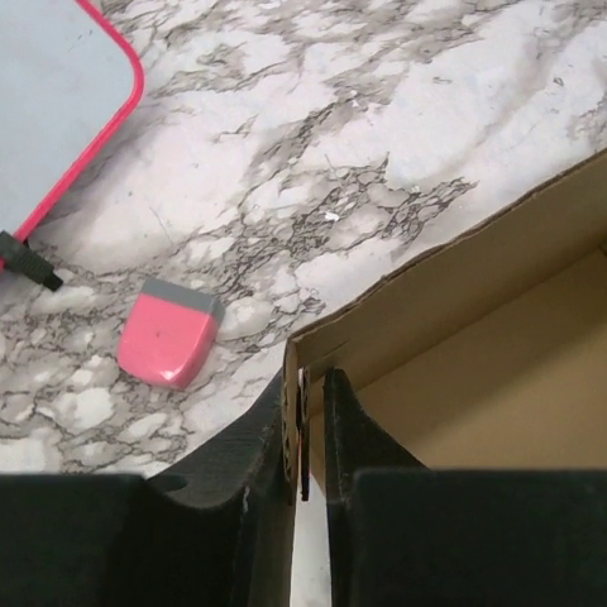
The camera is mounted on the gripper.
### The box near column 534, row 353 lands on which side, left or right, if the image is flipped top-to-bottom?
right

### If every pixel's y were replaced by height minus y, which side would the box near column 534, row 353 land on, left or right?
right

